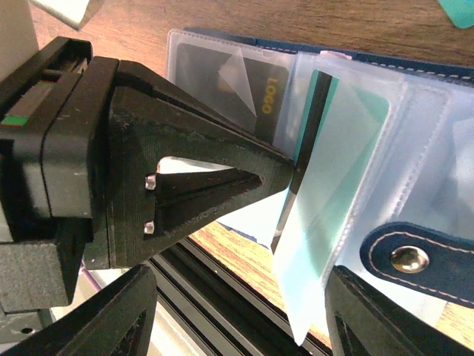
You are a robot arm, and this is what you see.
Q: If you subtract the horizontal image position of the teal credit card at [460, 18] from that of the black VIP card at [200, 64], measured from the left edge, is the result positive? Answer in JSON.
A: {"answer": "no"}
Q: If I want a cropped picture showing the teal credit card at [460, 18] without the black VIP card at [200, 64], should I cut from the right or left side? Answer in JSON.
A: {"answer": "left"}
